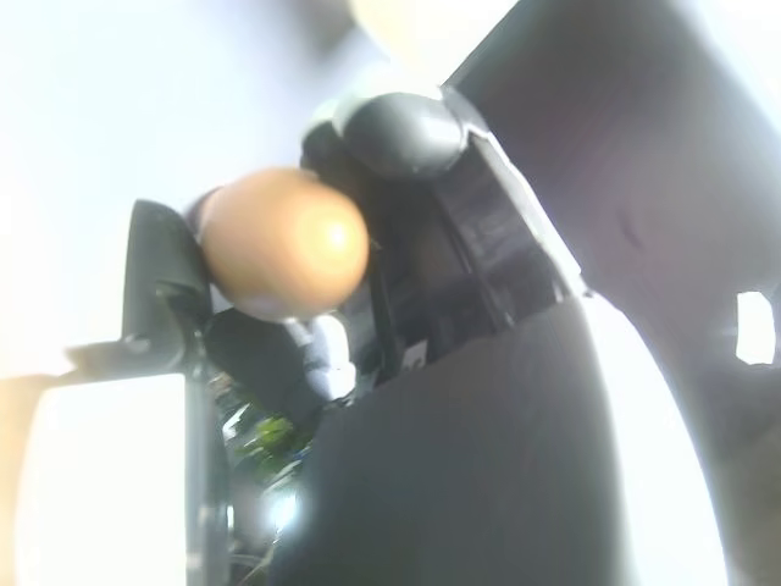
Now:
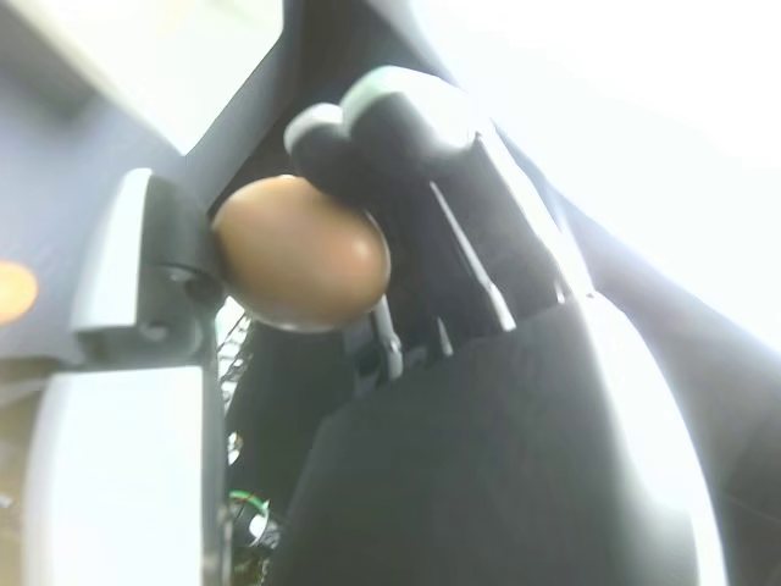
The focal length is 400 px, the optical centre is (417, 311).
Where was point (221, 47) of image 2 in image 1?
out of view
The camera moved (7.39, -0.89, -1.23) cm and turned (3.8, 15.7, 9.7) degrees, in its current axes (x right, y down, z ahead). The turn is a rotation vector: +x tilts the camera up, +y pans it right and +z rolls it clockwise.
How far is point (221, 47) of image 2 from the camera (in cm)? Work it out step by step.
Same point in image 1: out of view, so can't triangulate
Estimated depth ≈ 30.5 cm
